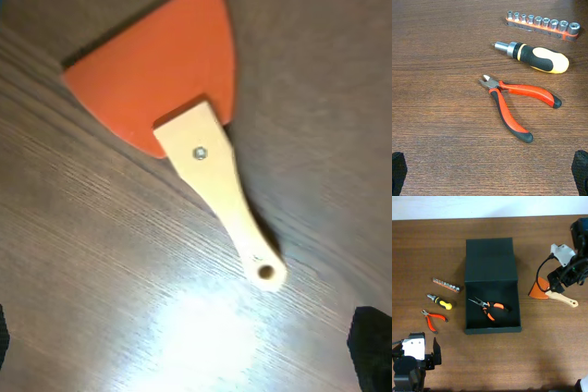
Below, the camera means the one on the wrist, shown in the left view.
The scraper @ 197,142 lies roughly 123 mm from the fingertips.
